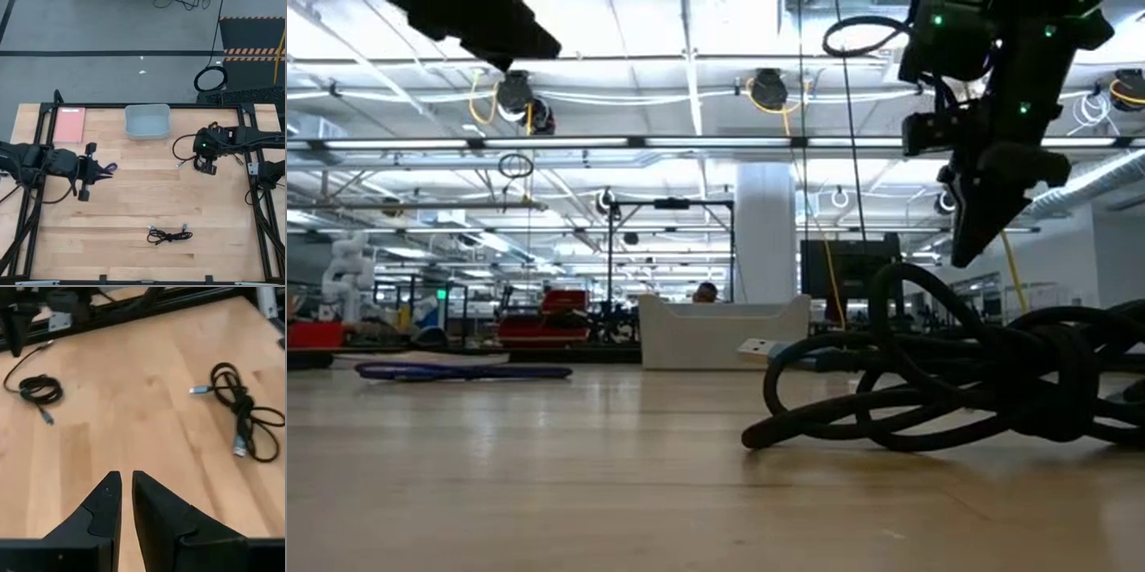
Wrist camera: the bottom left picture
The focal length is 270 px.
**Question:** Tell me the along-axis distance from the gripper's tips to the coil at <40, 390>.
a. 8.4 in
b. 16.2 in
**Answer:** b

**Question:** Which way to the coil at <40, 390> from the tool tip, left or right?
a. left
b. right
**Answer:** a

